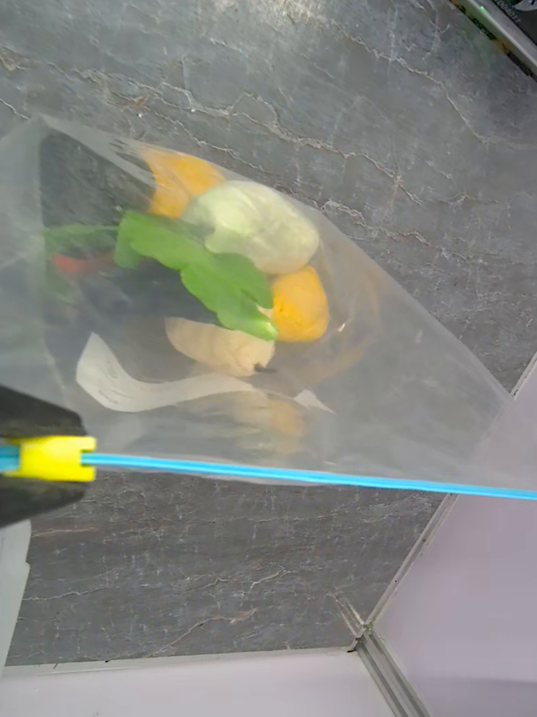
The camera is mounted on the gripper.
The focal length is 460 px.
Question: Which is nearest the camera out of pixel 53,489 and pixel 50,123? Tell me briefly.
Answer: Pixel 53,489, it seems.

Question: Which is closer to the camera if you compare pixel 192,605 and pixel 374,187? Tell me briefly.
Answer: Pixel 374,187.

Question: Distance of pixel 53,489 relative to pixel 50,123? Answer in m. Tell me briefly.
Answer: That's roughly 0.325m.

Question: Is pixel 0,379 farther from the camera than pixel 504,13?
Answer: No

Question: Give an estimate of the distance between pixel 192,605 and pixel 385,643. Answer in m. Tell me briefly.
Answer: The distance is about 0.355m.

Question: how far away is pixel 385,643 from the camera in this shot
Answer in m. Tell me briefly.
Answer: 0.670m, roughly.

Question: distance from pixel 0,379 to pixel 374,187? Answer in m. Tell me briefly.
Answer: Around 0.317m.

